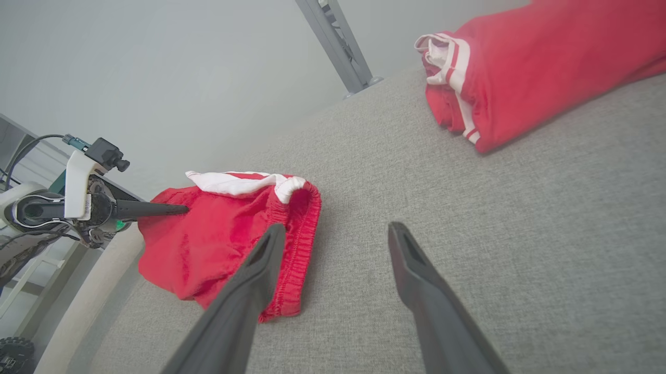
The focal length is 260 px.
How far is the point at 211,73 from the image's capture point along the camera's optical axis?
0.60m

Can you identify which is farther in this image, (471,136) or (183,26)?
(183,26)

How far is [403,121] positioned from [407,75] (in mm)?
94

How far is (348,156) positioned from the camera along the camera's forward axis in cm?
24.7

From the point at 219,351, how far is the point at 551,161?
0.18 metres

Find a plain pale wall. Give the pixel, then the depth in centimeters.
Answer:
(181, 62), 58.6 centimeters

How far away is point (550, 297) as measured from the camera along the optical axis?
10.8 centimetres

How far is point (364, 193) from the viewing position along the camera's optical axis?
20.4 cm

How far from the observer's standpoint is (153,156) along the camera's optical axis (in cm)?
81.3

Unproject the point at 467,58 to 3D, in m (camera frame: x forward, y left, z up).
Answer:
(0.188, -0.101, 0.095)

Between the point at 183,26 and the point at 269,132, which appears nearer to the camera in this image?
the point at 183,26

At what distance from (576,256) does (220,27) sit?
65.0 centimetres

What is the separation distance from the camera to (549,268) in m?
0.11

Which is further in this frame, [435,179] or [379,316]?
[435,179]

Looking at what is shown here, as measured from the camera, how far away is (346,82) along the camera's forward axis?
59.7 centimetres

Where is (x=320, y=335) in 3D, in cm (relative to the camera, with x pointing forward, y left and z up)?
(15.3, 0.7, -9.0)

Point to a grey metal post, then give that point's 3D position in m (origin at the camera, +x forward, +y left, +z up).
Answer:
(338, 43), at (0.542, -0.013, 0.302)

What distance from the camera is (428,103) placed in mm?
230

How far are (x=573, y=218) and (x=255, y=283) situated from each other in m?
0.15
